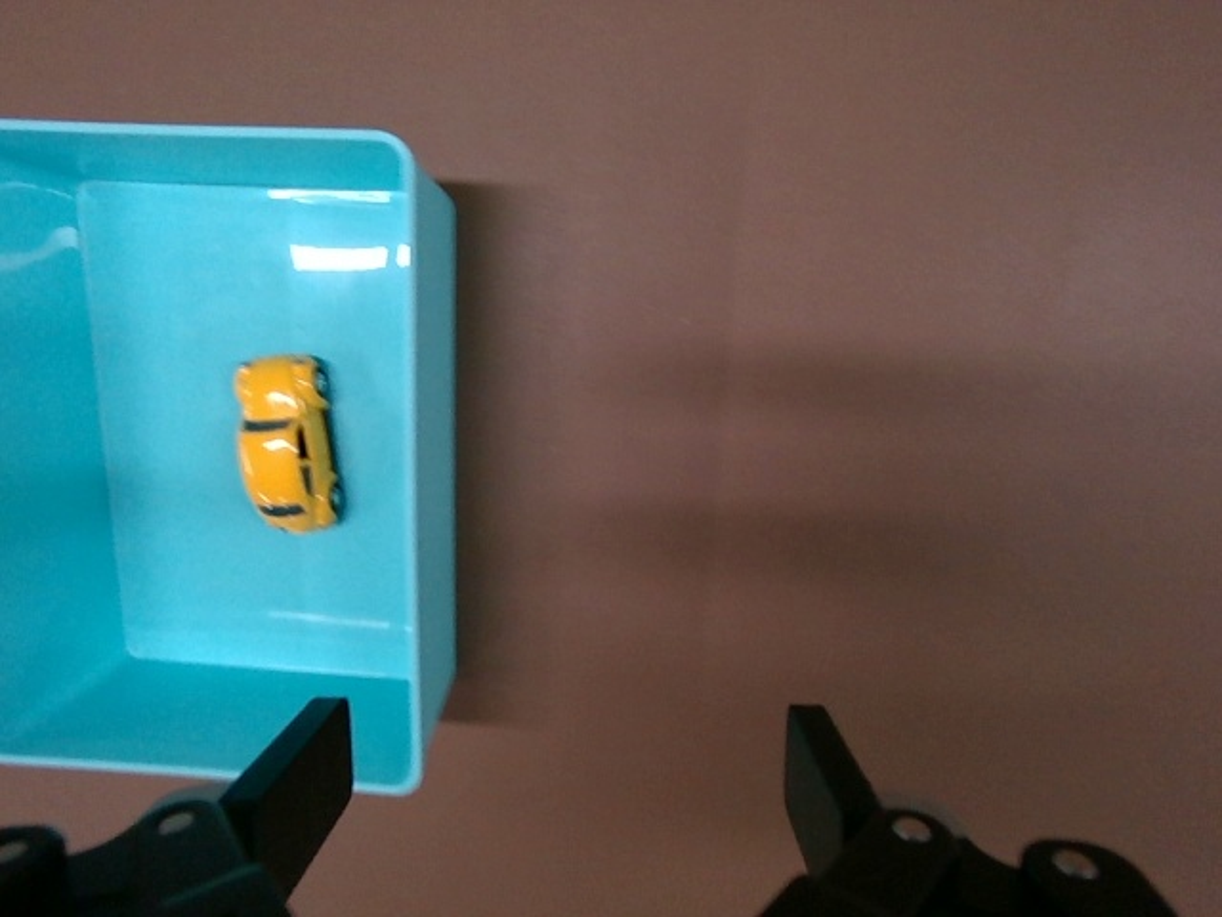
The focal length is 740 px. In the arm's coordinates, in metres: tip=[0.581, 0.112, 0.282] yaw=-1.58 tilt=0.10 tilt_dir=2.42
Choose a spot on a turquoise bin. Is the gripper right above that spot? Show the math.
Turquoise bin: at (172, 625)
Where the gripper would land: (630, 493)
Offset right in the image ≈ -0.302 m
Offset up in the image ≈ -0.086 m
Image right, in the arm's axes = (cos(yaw), sin(yaw)) = (cos(-1.58), sin(-1.58)) = (-0.009, -1.000)
Image up, in the arm's axes = (-sin(yaw), cos(yaw)) = (1.000, -0.009)
Move = offset right * image right + offset up * image up = -0.302 * (-0.009, -1.000) + (-0.086) * (1.000, -0.009) = (-0.083, 0.303) m
Goal = tip + move = (0.581, 0.112) + (-0.083, 0.303) = (0.498, 0.415) m
Distance to move = sqrt((-0.083)^2 + 0.303^2) = 0.314 m
Lined up (within 0.02 m)? 0.314 >= 0.02, so no
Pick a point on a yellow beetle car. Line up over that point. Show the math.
Yellow beetle car: at (291, 478)
Where the gripper would land: (630, 493)
Offset right in the image ≈ -0.189 m
Offset up in the image ≈ 0.018 m
Image right, in the arm's axes = (cos(yaw), sin(yaw)) = (cos(-1.58), sin(-1.58)) = (-0.009, -1.000)
Image up, in the arm's axes = (-sin(yaw), cos(yaw)) = (1.000, -0.009)
Move = offset right * image right + offset up * image up = -0.189 * (-0.009, -1.000) + 0.018 * (1.000, -0.009) = (0.020, 0.189) m
Goal = tip + move = (0.581, 0.112) + (0.020, 0.189) = (0.601, 0.301) m
Distance to move = sqrt(0.020^2 + 0.189^2) = 0.190 m
Already lined up (within 0.02 m)? 0.190 >= 0.02, so no
